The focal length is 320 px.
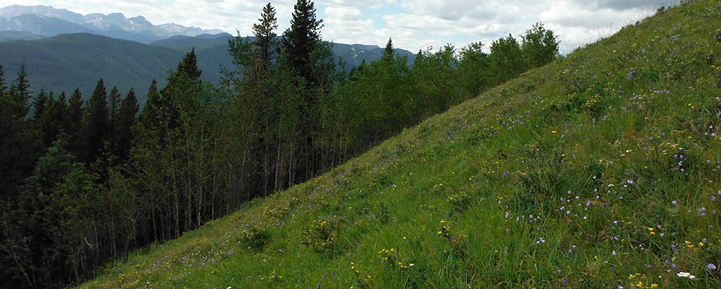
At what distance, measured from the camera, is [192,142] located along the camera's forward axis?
34.6 metres

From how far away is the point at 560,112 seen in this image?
7.19 metres

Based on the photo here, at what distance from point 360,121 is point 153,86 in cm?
4235

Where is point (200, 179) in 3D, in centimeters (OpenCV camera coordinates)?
(-1877, 409, 3725)

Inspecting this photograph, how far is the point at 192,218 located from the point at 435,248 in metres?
59.1

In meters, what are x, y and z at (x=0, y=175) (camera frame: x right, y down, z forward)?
(-45.99, 4.00, 40.66)

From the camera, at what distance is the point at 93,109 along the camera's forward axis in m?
58.8

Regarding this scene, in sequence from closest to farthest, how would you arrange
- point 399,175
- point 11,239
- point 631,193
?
point 631,193 < point 399,175 < point 11,239

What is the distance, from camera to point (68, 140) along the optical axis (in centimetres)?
5481

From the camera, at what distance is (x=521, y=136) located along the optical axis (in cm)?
696

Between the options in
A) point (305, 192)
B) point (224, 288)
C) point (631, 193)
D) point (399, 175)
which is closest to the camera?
point (631, 193)

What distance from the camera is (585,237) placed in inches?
126

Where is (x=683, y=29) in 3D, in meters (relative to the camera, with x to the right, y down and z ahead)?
(9.51, -3.38, 9.37)

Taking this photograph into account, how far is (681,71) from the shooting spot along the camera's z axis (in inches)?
239

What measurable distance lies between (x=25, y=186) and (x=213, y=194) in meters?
25.6

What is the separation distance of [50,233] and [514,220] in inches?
2208

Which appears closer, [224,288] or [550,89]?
[224,288]

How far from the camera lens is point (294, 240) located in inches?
271

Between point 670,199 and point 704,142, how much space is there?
1256 millimetres

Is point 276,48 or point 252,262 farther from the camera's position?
point 276,48

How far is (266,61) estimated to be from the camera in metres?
42.7

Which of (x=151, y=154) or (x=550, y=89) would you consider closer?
(x=550, y=89)

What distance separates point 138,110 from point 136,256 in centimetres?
4550
